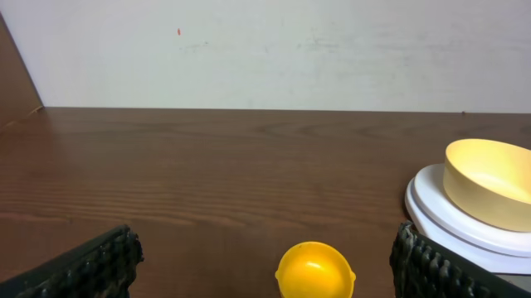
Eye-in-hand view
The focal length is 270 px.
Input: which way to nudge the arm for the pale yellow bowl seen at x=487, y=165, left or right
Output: Right.
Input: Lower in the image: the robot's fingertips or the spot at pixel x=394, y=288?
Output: The spot at pixel x=394, y=288.
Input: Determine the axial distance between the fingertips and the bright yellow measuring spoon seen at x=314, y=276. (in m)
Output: 0.103 m.
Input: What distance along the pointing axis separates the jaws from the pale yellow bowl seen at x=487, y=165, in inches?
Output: 8.3 in.
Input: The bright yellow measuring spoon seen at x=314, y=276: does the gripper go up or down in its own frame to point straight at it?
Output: Down.
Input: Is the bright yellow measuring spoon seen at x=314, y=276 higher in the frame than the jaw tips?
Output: No.
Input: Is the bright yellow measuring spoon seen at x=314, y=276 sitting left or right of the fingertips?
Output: Right.
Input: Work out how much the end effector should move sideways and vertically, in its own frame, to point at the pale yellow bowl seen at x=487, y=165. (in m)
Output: 0.267 m right and 0.088 m down.
